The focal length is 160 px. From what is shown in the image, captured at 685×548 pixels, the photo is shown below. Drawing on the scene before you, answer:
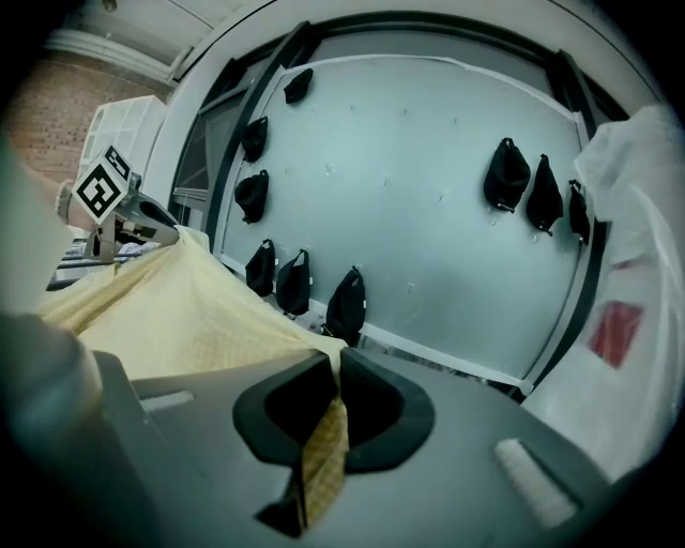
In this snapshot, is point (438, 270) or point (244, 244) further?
point (244, 244)

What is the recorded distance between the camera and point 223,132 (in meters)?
0.825

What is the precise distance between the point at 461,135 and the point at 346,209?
0.481 m

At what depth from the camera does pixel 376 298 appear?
0.520 metres

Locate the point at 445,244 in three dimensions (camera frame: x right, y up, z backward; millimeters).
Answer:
(318, 64, -434)

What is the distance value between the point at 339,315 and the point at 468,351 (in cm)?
45.5

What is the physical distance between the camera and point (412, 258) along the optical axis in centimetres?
47.2

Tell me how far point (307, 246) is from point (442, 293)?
1.600 feet

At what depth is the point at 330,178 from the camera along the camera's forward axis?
21.57 inches

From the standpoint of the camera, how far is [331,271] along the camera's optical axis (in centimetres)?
57.1

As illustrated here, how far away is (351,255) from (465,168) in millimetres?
469

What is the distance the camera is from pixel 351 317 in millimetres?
495

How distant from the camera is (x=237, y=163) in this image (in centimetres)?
69.9

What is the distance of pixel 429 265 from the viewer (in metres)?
0.455

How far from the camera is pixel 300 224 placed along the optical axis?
1.981 ft

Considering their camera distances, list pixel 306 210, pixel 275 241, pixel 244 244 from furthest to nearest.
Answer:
pixel 244 244 → pixel 275 241 → pixel 306 210

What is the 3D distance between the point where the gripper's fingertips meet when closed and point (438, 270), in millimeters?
459

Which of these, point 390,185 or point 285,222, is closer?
point 390,185

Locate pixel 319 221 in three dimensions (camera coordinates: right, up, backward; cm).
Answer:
(-7.3, 16.3, -57.4)

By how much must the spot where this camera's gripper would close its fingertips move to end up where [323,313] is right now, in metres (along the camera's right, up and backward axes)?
(-0.052, -0.123, -0.481)

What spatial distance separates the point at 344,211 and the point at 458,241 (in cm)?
37.8

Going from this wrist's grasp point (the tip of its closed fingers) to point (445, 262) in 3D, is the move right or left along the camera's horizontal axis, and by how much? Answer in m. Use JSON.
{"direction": "right", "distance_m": 0.327}

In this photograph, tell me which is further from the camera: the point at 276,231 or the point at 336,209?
the point at 276,231

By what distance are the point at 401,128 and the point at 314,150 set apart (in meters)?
0.340

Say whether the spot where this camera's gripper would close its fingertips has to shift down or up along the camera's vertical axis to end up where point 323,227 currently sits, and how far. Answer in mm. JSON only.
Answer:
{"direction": "up", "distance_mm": 191}

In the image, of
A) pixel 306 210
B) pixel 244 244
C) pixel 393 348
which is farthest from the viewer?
pixel 244 244

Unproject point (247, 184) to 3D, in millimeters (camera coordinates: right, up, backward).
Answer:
(-382, 339, -583)
